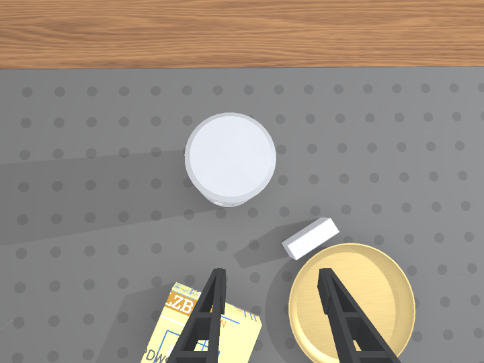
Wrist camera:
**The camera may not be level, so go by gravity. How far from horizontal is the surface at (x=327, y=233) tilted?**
roughly 0°

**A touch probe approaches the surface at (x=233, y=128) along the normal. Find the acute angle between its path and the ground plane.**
roughly 90°

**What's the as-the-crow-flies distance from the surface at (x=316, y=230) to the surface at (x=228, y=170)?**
roughly 13.2 cm

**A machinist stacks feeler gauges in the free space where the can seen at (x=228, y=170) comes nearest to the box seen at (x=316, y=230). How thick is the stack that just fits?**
roughly 5.7 cm

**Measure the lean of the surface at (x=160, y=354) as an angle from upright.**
roughly 90°

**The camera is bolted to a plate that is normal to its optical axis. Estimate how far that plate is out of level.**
roughly 7°

